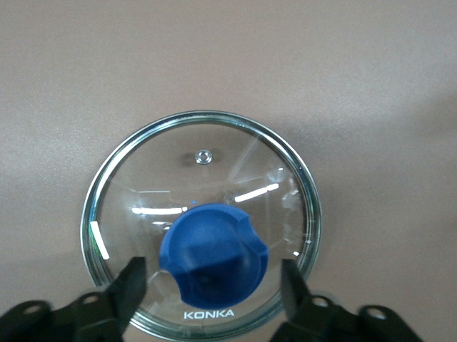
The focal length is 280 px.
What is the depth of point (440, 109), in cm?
23.1
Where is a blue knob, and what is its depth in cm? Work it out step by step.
Position in the image: (215, 243)
Edges: (185, 212), (243, 300)
Apparent size = sqrt((243 - 185)^2 + (300 - 212)^2) = 105 px
True size ≈ 6.1 cm
Distance = focal length * true size / apparent size = 280 * 6.1 / 105 = 16.3 cm
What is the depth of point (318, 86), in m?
0.21
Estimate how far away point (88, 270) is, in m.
0.19
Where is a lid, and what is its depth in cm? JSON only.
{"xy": [208, 179], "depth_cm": 20.4}
